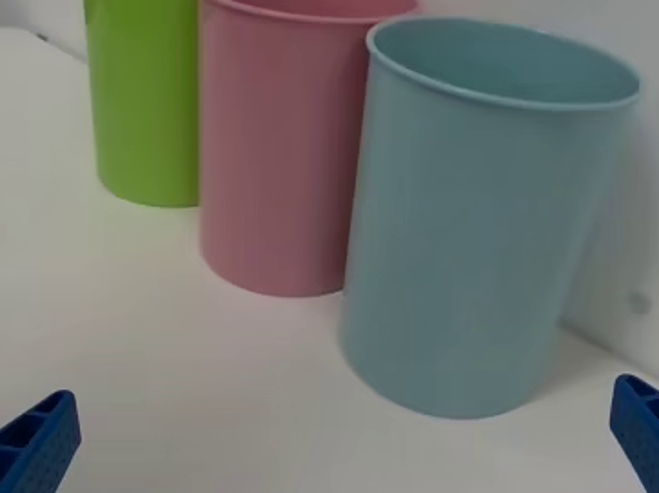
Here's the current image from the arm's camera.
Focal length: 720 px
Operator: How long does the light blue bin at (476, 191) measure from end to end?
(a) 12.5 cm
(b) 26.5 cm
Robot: b
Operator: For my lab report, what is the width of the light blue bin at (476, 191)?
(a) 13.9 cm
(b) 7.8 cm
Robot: a
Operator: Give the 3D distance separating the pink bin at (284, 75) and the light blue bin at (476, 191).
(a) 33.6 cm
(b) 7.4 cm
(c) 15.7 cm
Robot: c
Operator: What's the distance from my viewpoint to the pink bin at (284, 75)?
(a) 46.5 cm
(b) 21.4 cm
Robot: a
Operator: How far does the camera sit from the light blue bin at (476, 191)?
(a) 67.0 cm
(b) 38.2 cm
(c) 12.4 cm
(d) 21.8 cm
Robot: b
